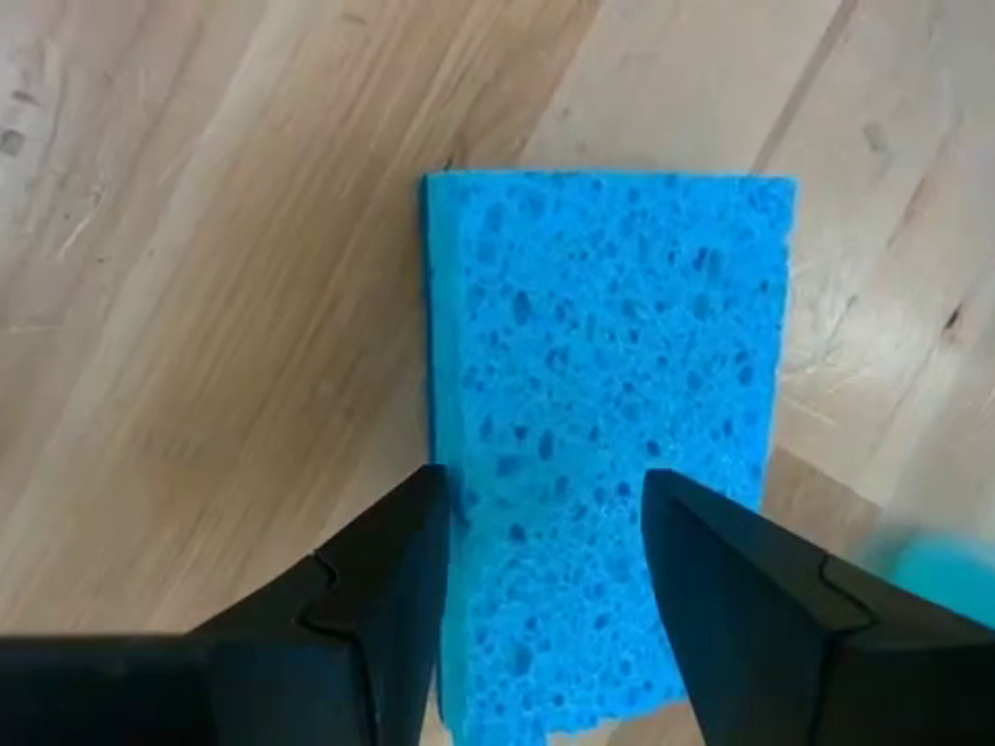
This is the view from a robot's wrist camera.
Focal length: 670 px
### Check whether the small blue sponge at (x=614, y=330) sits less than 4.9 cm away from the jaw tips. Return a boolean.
True

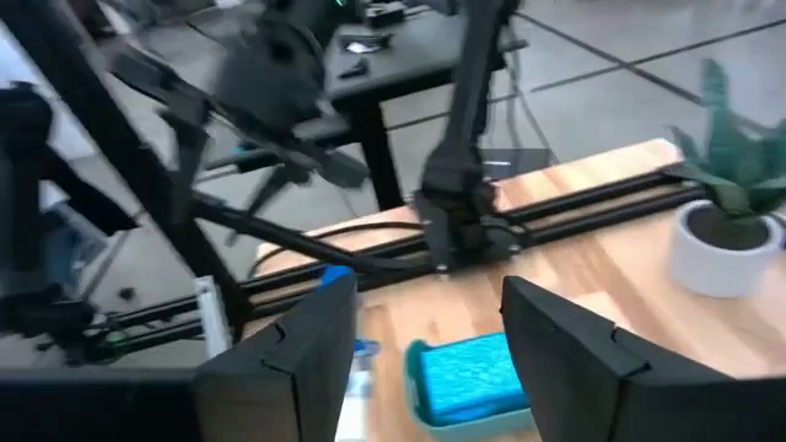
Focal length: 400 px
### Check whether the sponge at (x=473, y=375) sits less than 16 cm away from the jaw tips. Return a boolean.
False

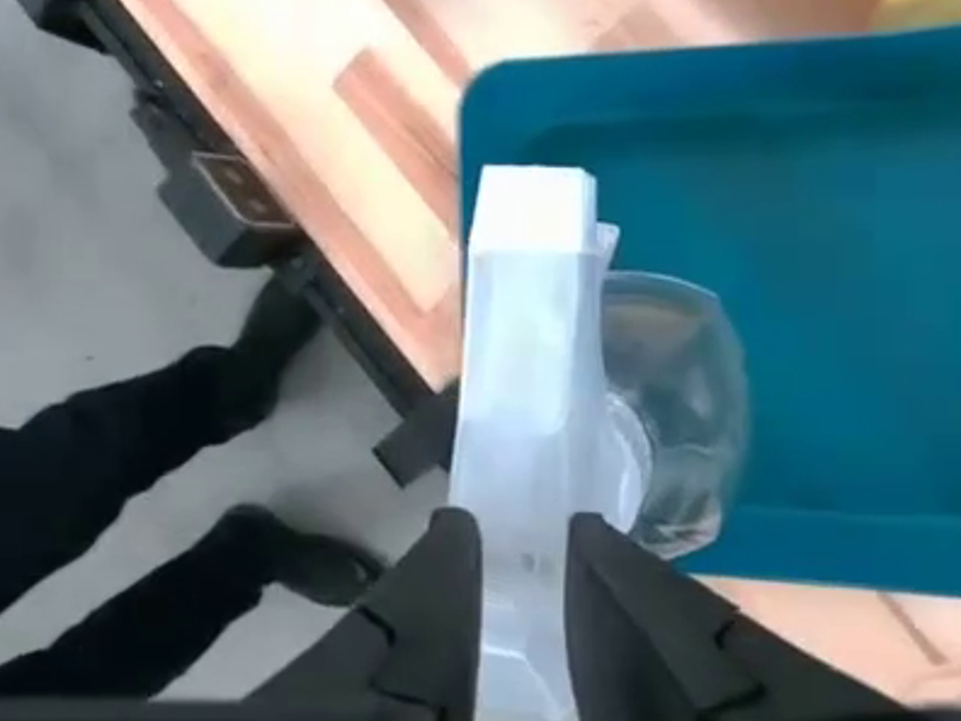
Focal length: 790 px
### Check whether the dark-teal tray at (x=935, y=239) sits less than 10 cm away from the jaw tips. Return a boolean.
False

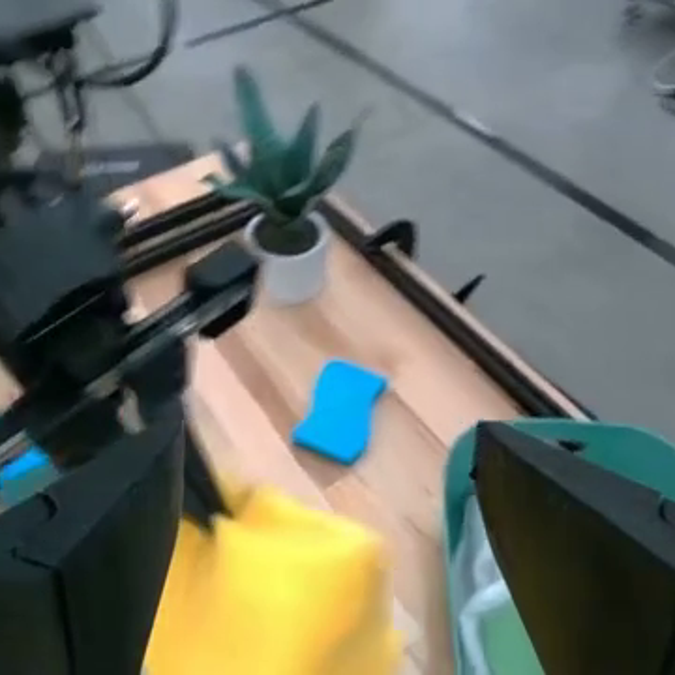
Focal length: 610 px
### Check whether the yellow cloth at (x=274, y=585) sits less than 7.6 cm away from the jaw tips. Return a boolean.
False

